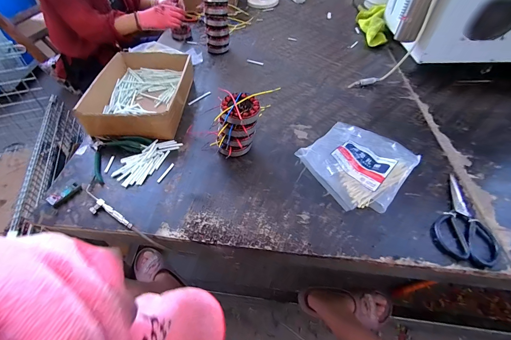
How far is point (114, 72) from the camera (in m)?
0.70
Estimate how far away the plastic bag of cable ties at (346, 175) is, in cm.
57.1
